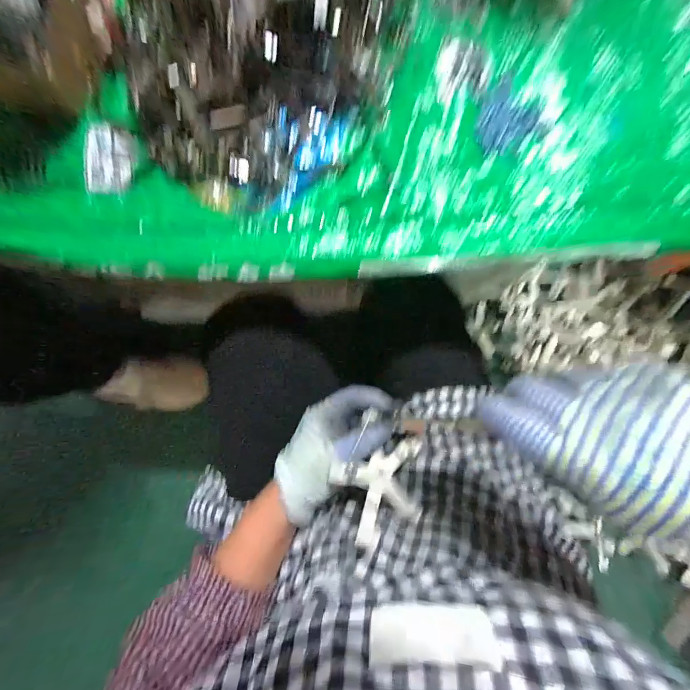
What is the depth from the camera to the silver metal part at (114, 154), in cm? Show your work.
Edges: (107, 122), (107, 194)
Real size parallel to the image plane ≈ 6.3 cm
Apparent size = 194 - 122 = 72 px
Focal length ≈ 350 px
Distance = focal length · real size / apparent size = 350 · 6.3 / 72 = 30.6 cm
